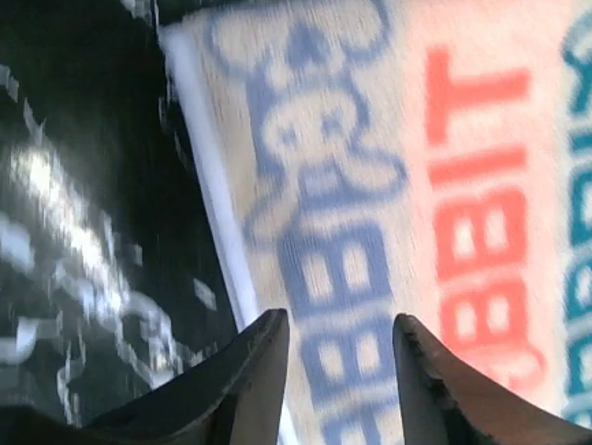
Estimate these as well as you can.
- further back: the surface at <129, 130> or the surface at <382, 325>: The surface at <382, 325>
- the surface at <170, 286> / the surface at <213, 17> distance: 3.5 inches
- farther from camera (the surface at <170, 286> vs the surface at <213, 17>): The surface at <170, 286>
